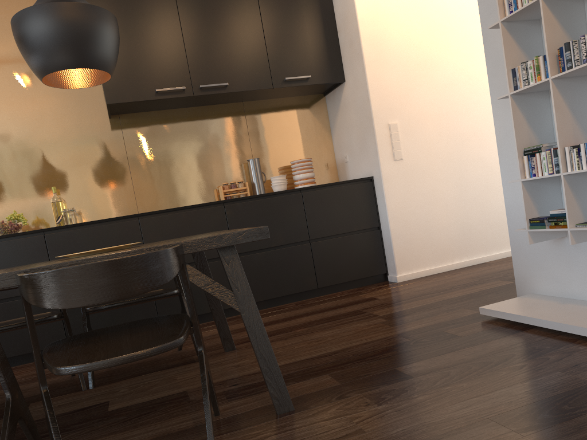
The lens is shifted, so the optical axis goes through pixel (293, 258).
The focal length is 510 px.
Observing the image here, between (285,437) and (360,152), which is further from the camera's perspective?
(360,152)

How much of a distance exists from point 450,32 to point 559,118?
2.47 m

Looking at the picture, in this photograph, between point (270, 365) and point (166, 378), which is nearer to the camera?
point (270, 365)

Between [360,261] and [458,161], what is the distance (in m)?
1.19

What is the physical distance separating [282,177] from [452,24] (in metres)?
1.90

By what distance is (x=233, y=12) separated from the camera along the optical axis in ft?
13.2

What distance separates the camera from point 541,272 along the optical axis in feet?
8.69

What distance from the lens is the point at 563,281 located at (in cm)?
252

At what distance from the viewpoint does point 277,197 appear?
13.0 feet

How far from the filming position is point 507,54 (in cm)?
231

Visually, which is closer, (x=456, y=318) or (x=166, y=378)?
(x=166, y=378)

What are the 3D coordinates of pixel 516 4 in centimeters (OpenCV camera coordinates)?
(98, -111, 223)

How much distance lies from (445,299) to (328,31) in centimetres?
251

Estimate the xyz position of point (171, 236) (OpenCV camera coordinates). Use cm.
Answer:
(-90, -16, 371)

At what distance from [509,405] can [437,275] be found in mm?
2609

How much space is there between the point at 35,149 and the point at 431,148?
3.21 meters

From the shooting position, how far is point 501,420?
1.50 meters

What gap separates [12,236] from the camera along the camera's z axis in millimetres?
3415

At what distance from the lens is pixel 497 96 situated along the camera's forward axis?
271cm

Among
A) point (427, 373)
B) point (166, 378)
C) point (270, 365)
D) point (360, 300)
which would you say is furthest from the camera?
point (360, 300)

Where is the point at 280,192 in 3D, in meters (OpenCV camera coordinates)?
(-0.10, -0.51, 3.95)

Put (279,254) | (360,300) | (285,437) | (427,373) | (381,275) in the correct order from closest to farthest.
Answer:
(285,437) → (427,373) → (360,300) → (279,254) → (381,275)

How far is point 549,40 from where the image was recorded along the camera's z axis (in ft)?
6.84
